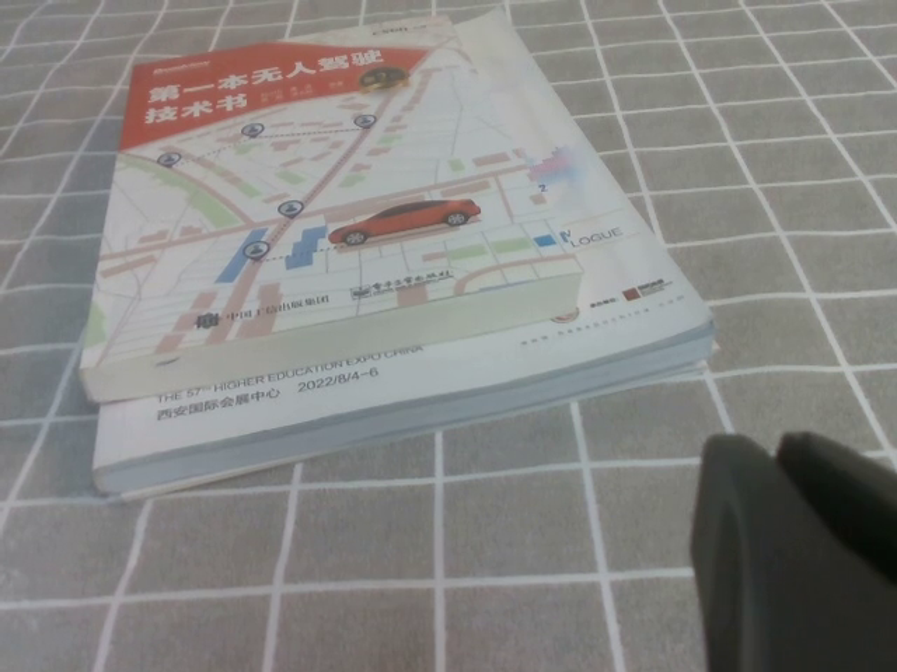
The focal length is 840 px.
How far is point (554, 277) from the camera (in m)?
0.294
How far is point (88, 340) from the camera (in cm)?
28.8
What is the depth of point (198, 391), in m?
0.290
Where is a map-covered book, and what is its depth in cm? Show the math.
Pixel: (328, 196)
Edge pixels: (102, 236), (565, 158)
Span in pixels = √((565 - 102)² + (236 - 158)²) = 470 px
True span ≈ 19.7 cm
Depth = focal length · true span / span in pixels = 840 · 19.7 / 470 = 35.2 cm
